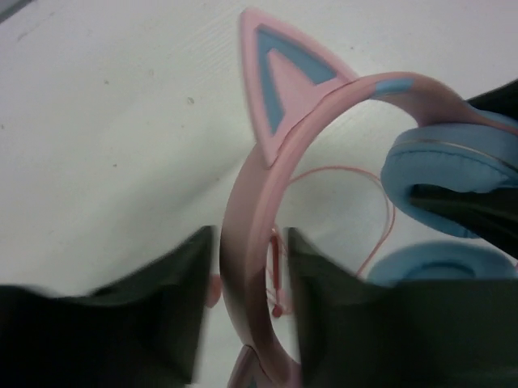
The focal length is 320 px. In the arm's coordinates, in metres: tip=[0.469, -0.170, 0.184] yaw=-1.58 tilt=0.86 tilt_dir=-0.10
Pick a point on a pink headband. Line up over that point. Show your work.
Pink headband: pixel (301, 86)
Where the gripper would land: (245, 230)
Error right in the image: about 0.020 m
Error up in the image: about 0.059 m
Image right, in the arm's axes = (cos(yaw), sin(yaw)) = (cos(-1.58), sin(-1.58)) = (-0.009, -1.000)
Image up, in the arm's axes = (-sin(yaw), cos(yaw)) = (1.000, -0.009)
Move = error right * image right + error up * image up = 0.020 * (-0.009, -1.000) + 0.059 * (1.000, -0.009) = (0.059, -0.021) m
New position = tip + move = (0.469, -0.170) + (0.059, -0.021) = (0.528, -0.191) m
Length of the move = sqrt(0.059^2 + (-0.021)^2) = 0.063 m
Lined up before the move (within 0.02 m)? 0.063 >= 0.02, so no
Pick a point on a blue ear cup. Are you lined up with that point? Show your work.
Blue ear cup: pixel (463, 158)
Where the gripper would land: (245, 230)
Error right in the image: about 0.101 m
Error up in the image: about 0.033 m
Image right, in the arm's axes = (cos(yaw), sin(yaw)) = (cos(-1.58), sin(-1.58)) = (-0.009, -1.000)
Image up, in the arm's axes = (-sin(yaw), cos(yaw)) = (1.000, -0.009)
Move = error right * image right + error up * image up = 0.101 * (-0.009, -1.000) + 0.033 * (1.000, -0.009) = (0.032, -0.101) m
New position = tip + move = (0.469, -0.170) + (0.032, -0.101) = (0.501, -0.271) m
Length of the move = sqrt(0.032^2 + (-0.101)^2) = 0.106 m
Lined up (within 0.02 m)? 0.106 >= 0.02, so no
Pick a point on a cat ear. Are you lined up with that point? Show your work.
Cat ear: pixel (290, 72)
Where the gripper would land: (245, 230)
Error right in the image: about 0.016 m
Error up in the image: about 0.064 m
Image right, in the arm's axes = (cos(yaw), sin(yaw)) = (cos(-1.58), sin(-1.58)) = (-0.009, -1.000)
Image up, in the arm's axes = (-sin(yaw), cos(yaw)) = (1.000, -0.009)
Move = error right * image right + error up * image up = 0.016 * (-0.009, -1.000) + 0.064 * (1.000, -0.009) = (0.064, -0.017) m
New position = tip + move = (0.469, -0.170) + (0.064, -0.017) = (0.533, -0.187) m
Length of the move = sqrt(0.064^2 + (-0.017)^2) = 0.066 m
Lined up (within 0.02 m)? 0.066 >= 0.02, so no
